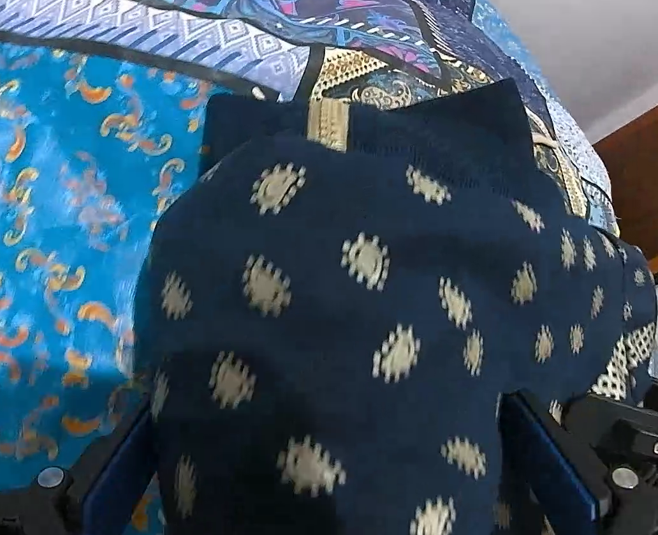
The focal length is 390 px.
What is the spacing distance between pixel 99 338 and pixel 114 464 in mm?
75

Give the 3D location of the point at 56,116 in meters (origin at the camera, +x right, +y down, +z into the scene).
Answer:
(-0.113, -0.063, 0.125)

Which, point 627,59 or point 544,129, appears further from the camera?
point 627,59

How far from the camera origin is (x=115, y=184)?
0.138 meters

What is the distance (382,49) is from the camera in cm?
18.9

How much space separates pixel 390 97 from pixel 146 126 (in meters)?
0.117

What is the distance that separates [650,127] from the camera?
58.89 inches

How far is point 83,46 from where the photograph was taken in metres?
0.128

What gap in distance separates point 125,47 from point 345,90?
10.5 centimetres

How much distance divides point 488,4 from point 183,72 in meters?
0.532

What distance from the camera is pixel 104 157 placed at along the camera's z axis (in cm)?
13.5

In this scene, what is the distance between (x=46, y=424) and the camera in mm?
113

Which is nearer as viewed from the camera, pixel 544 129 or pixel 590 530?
pixel 590 530

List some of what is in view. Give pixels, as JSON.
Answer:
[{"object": "navy garment", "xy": [368, 306]}]

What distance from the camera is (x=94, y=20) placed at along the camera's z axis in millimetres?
132

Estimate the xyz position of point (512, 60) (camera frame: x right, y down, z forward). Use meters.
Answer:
(0.220, -0.252, 0.390)

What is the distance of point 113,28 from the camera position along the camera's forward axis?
0.135 metres

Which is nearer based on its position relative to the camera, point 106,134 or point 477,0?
point 106,134
